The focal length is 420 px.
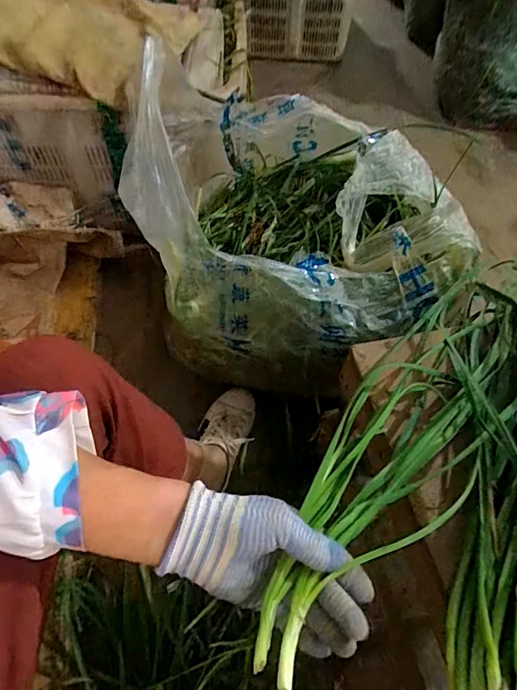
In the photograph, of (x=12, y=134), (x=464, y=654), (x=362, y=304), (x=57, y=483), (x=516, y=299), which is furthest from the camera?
(x=12, y=134)

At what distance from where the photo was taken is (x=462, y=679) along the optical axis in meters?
0.31

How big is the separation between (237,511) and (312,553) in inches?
2.35

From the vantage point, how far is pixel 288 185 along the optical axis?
825 millimetres

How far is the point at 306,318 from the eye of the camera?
580mm

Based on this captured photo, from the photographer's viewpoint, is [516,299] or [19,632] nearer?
[19,632]

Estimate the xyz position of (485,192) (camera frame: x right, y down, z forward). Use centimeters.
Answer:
(70.3, -47.0, 129.8)

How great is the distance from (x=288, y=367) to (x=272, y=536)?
0.42 meters

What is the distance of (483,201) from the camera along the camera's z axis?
1277 mm

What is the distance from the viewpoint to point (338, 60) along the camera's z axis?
1.80 m

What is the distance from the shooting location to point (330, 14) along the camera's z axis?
1591 millimetres

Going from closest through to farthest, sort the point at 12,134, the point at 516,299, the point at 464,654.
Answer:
1. the point at 464,654
2. the point at 516,299
3. the point at 12,134

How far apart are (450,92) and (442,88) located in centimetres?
4.5

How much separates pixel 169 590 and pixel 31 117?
0.89 metres

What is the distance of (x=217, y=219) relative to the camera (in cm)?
84.5

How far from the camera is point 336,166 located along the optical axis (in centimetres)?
82.9

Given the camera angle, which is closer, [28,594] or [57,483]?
[57,483]

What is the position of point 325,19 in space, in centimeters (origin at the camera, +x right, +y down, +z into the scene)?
(25.7, -124.4, 160.8)

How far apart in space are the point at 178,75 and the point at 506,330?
0.76 meters

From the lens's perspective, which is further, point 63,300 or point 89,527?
point 63,300

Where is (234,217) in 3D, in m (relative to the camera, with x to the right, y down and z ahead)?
(-0.048, -0.256, 0.840)

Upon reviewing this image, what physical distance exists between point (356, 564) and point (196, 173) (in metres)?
0.72

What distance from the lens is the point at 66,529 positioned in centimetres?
28.6
